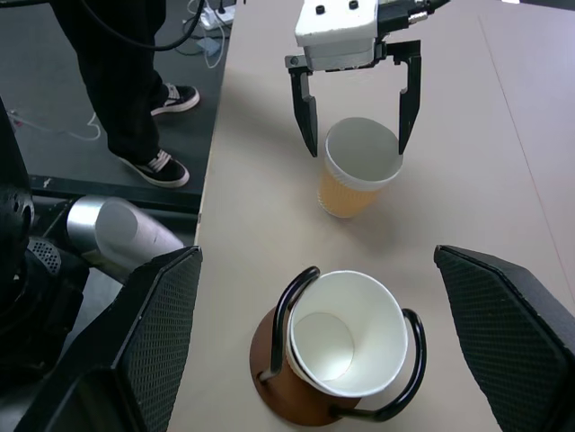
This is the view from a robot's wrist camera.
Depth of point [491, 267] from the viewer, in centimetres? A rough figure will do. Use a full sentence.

The estimated depth of point [491, 267] from the camera is 8 cm.

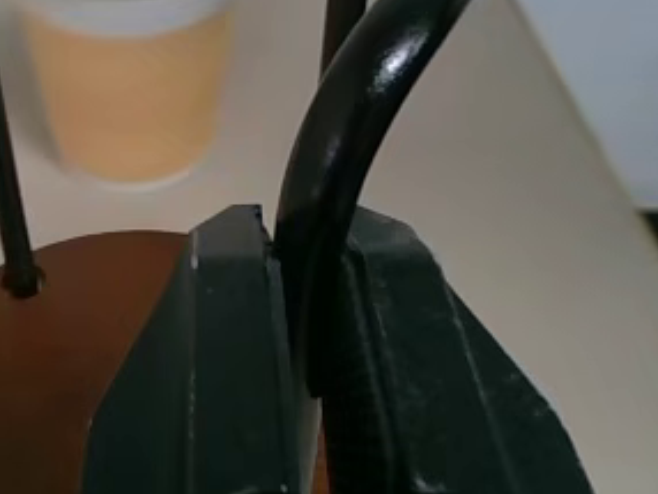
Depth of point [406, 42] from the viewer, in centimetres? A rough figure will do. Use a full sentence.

The estimated depth of point [406, 42] from the camera is 7 cm.

